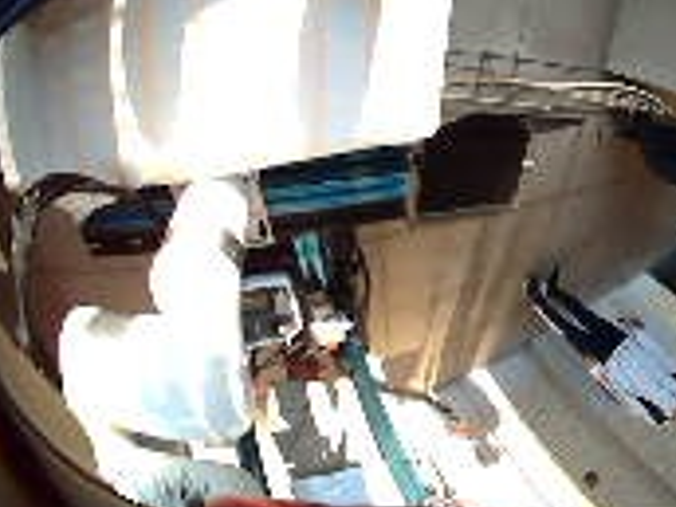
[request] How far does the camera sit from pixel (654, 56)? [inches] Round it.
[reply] 23 in
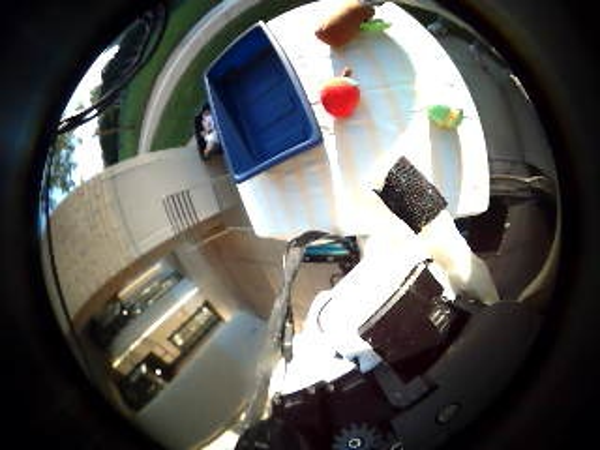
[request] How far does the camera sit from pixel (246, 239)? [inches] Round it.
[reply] 77 in
